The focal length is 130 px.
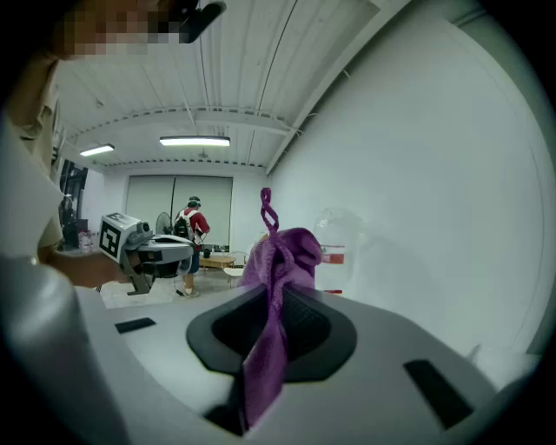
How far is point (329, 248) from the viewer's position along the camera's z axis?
0.708 m

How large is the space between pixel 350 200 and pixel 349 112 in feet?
2.758

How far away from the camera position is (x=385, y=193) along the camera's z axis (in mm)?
685

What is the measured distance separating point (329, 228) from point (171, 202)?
4.267m

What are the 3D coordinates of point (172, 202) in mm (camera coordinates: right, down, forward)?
(-3130, -515, 3233)

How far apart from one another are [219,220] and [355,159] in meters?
3.606

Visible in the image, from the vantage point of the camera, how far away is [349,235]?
0.686 meters

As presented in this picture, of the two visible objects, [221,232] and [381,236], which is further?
[221,232]

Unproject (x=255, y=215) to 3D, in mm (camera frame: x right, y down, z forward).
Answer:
(-658, -128, 3725)

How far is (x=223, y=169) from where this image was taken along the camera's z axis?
3.536 meters

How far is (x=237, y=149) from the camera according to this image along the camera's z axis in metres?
2.858

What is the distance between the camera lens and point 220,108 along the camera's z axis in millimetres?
1556

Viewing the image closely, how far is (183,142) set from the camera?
1734mm

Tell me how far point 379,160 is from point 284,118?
1.820 m

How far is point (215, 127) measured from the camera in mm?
1974

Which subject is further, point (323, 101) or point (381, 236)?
point (323, 101)

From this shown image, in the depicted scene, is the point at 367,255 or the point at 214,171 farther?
the point at 214,171
